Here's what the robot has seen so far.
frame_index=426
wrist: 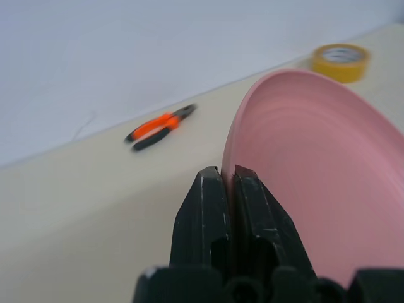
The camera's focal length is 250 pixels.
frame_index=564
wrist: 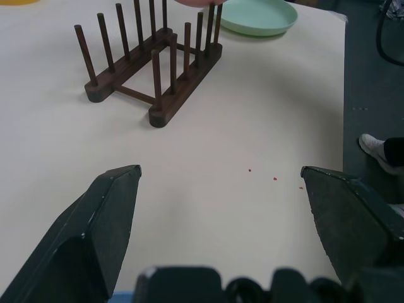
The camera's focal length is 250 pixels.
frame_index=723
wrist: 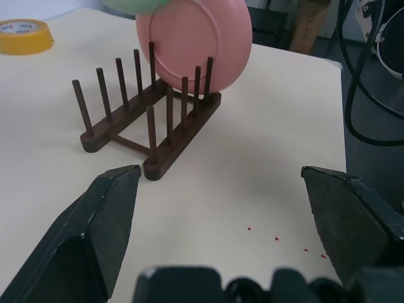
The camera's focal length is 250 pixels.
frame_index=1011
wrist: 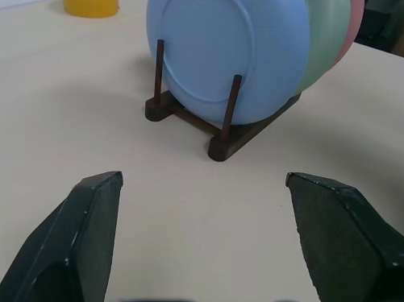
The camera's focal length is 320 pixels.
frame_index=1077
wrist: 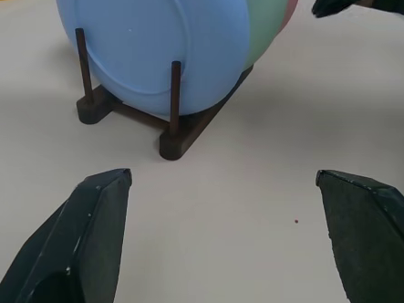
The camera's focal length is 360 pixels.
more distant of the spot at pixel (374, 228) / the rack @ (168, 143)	the rack @ (168, 143)
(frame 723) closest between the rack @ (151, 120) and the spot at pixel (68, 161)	the rack @ (151, 120)
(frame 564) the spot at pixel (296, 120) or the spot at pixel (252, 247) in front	the spot at pixel (252, 247)
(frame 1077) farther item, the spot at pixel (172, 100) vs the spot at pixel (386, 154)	the spot at pixel (386, 154)
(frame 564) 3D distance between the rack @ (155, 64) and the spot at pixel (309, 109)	223mm
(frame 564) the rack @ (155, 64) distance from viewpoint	245mm
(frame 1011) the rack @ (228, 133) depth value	336mm
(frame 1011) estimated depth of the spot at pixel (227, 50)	283mm
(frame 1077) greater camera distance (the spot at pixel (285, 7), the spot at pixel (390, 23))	the spot at pixel (390, 23)
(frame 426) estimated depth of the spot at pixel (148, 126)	454mm
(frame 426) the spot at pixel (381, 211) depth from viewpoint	184mm
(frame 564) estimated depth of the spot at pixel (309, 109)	346mm
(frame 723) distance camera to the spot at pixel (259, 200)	279mm
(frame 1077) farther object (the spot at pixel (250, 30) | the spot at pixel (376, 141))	the spot at pixel (376, 141)
